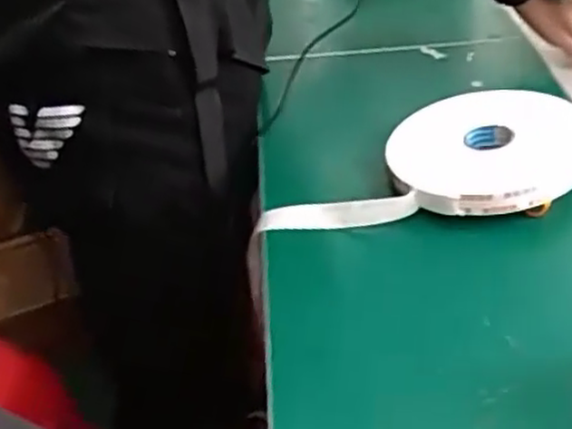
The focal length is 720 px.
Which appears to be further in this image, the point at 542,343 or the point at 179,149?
the point at 179,149

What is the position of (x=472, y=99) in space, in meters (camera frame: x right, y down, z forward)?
(0.165, -0.103, 0.619)

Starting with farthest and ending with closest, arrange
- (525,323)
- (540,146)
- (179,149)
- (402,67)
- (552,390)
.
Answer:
(402,67)
(179,149)
(540,146)
(525,323)
(552,390)

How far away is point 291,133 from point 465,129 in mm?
158

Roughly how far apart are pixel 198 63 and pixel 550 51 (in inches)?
14.62

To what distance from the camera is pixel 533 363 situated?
1.391ft

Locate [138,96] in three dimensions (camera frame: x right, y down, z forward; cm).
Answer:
(-11.2, -9.3, 59.2)

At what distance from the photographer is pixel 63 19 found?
1.843ft

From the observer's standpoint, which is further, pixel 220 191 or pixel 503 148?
pixel 220 191

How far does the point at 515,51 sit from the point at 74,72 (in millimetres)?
435

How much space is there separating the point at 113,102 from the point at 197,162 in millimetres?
81

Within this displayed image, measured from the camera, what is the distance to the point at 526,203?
50.0 centimetres

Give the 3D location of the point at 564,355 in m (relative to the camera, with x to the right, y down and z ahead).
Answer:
(0.169, 0.087, 0.421)

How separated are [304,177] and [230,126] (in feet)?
0.252

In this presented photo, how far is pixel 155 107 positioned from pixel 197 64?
1.84 inches

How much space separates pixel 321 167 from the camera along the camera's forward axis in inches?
24.40

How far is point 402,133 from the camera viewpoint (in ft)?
1.970

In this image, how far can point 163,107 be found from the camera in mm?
596

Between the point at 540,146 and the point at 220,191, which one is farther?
the point at 220,191

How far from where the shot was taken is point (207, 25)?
571 mm

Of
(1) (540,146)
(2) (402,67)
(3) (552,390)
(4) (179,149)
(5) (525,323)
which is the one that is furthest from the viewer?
(2) (402,67)

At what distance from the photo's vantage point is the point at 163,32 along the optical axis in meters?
0.572

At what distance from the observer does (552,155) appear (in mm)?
521
